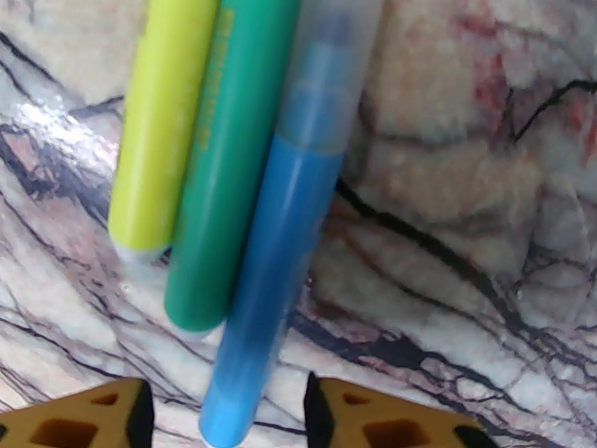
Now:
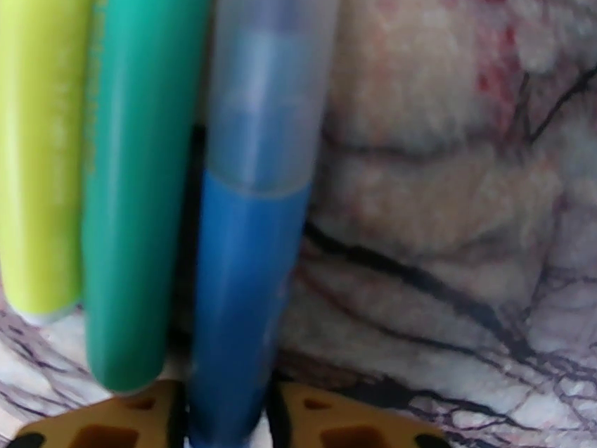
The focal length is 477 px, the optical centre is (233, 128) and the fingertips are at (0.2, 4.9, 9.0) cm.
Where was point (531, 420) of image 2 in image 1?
[526, 401]
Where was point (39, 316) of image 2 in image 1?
[138, 253]
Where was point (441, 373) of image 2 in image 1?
[448, 336]
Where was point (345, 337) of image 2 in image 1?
[373, 293]
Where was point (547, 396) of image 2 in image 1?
[540, 375]
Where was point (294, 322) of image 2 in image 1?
[334, 276]
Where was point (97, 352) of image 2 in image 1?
[178, 296]
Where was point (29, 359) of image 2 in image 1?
[102, 312]
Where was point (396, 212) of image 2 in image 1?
[414, 187]
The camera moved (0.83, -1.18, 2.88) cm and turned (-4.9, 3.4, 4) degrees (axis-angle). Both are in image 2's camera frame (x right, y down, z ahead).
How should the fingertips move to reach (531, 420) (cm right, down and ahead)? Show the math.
Same point in image 1: (526, 401)
Lens distortion: too large to triangulate
Depth ~ 9.2 cm
Right of the camera ~ 8.6 cm
Down from the camera ~ 8.4 cm
Offset = (right, down, depth) - fingertips = (8.6, 8.4, 9.2) - (0.2, 4.9, 9.0) = (8.4, 3.5, 0.2) cm
Would closing now pinch that exact spot? no
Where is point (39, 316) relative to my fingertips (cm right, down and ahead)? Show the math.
Same point in image 1: (138, 253)
Lens distortion: too large to triangulate
Depth ~ 7.0 cm
Right of the camera ~ -3.3 cm
Down from the camera ~ 3.2 cm
Offset = (right, down, depth) - fingertips = (-3.3, 3.2, 7.0) - (0.2, 4.9, 9.0) = (-3.5, -1.7, -2.0) cm
Would closing now pinch that exact spot? no
